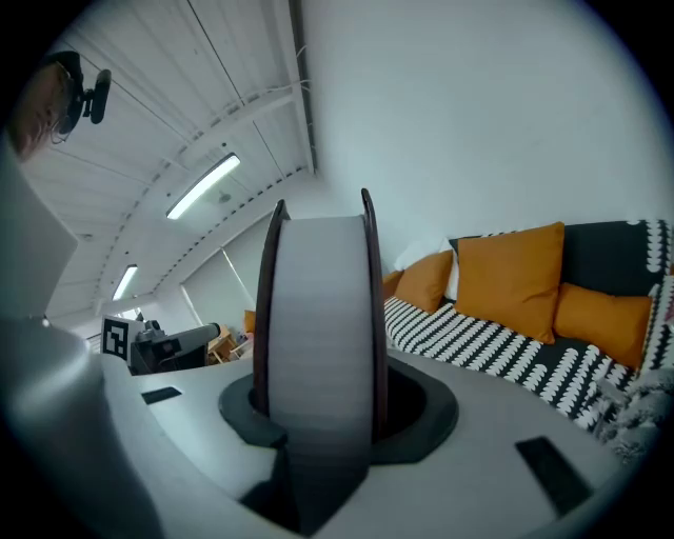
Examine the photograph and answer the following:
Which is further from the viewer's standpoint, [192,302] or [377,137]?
[192,302]

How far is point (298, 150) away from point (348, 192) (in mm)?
1313

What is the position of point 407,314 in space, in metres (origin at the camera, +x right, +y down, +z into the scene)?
(0.457, 0.294, 0.982)

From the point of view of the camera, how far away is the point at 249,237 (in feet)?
10.965

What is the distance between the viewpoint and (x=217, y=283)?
332.2 cm

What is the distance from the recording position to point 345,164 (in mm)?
1769

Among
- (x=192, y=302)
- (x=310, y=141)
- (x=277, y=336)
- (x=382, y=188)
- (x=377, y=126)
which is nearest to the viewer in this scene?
(x=277, y=336)

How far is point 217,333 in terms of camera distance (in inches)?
8.21

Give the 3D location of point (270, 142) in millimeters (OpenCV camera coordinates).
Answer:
(-1007, -1901, 1909)

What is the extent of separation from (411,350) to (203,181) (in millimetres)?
2520

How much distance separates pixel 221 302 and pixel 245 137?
3.491 m

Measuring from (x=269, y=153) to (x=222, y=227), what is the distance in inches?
80.23

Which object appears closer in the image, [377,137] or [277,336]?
[277,336]

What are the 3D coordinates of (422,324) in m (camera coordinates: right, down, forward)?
(0.471, 0.305, 0.797)

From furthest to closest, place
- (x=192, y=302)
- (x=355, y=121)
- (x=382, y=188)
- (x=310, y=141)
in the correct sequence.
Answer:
1. (x=192, y=302)
2. (x=310, y=141)
3. (x=382, y=188)
4. (x=355, y=121)

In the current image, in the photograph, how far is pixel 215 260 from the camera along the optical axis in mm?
3306

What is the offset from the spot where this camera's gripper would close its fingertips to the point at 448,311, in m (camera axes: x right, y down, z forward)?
(0.611, 0.174, 0.651)

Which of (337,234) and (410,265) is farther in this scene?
(410,265)

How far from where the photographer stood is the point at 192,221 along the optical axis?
7.721ft

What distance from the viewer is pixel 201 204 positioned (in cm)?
217.5

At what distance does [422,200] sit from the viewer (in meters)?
1.003

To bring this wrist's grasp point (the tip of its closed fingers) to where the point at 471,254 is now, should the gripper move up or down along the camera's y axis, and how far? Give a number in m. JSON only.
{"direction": "up", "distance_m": 0.130}

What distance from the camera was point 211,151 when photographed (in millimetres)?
1411

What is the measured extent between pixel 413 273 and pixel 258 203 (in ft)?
11.076

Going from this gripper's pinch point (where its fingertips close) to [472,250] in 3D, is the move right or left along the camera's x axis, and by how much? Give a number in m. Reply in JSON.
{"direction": "right", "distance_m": 0.673}

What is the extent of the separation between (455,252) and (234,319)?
14.054ft

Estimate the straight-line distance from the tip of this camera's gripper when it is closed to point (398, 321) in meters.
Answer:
1.001
